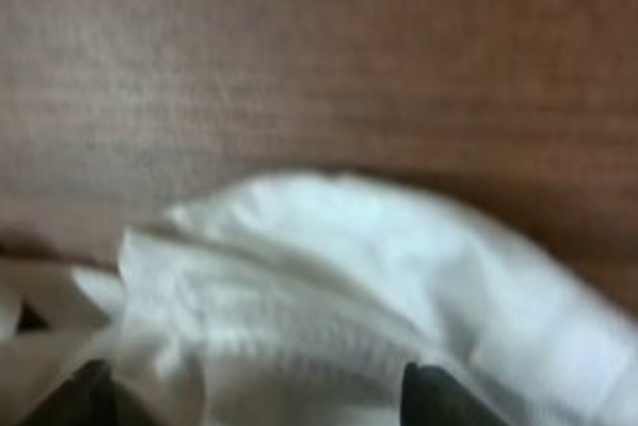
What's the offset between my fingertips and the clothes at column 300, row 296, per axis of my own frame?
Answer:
right 0.5 cm, then up 0.4 cm, then forward 1.7 cm
